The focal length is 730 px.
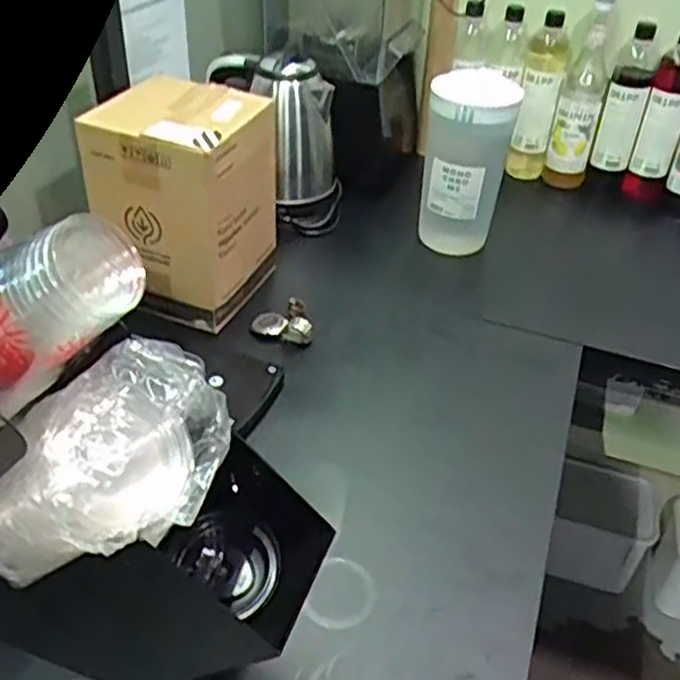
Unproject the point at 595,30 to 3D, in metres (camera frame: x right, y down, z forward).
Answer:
(0.353, -0.429, 1.007)

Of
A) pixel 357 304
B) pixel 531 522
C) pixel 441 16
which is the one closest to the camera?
pixel 531 522

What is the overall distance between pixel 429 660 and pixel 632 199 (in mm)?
863

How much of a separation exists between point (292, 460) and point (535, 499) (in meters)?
0.26

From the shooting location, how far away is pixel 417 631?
0.62m

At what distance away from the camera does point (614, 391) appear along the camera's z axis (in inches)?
44.58

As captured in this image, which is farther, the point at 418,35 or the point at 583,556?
the point at 583,556

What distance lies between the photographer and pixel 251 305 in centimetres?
96.5

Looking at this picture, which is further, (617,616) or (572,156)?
(617,616)

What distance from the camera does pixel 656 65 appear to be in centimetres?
100.1

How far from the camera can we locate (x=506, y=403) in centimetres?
84.5

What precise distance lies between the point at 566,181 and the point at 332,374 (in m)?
0.59

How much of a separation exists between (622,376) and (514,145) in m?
0.46

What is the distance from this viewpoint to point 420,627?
62.8cm

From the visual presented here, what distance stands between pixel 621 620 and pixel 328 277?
45.44 inches

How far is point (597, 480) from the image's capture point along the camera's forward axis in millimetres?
1668

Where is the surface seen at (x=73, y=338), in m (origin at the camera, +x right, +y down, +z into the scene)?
(-0.149, -0.001, 0.407)

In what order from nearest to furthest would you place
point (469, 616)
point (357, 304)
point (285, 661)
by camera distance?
point (285, 661), point (469, 616), point (357, 304)

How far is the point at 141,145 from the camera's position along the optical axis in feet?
2.52

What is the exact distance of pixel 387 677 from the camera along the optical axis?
0.59 metres

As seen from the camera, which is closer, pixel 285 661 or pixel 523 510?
pixel 285 661

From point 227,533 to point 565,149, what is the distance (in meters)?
0.87

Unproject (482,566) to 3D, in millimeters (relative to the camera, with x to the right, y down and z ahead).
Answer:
(136, 217, 698)
